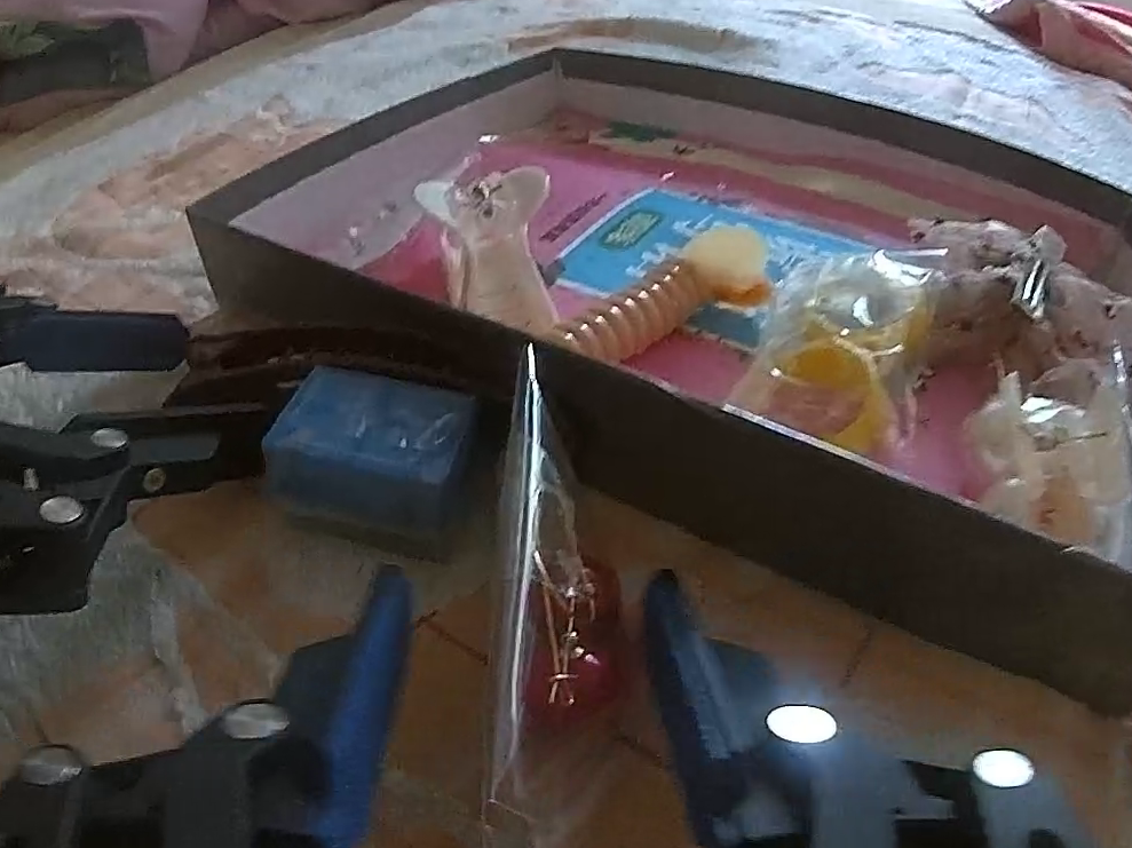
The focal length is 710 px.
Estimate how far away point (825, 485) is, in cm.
11.5
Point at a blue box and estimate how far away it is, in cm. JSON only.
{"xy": [364, 454], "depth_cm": 13.6}
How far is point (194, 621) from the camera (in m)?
0.14
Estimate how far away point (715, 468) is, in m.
0.13
